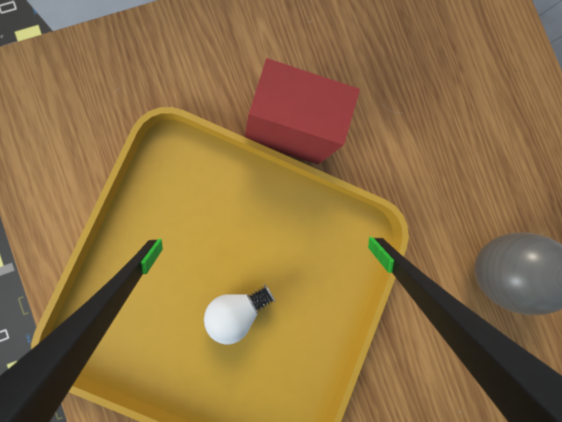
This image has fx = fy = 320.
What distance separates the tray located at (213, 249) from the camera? ~26.1 centimetres
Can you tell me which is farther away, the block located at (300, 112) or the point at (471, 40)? the point at (471, 40)
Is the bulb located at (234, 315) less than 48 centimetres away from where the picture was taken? yep
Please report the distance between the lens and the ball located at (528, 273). ~24.6 centimetres
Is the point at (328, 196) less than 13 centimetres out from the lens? nope
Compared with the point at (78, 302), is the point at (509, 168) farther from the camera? yep
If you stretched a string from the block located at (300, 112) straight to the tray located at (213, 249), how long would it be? ~12.7 centimetres
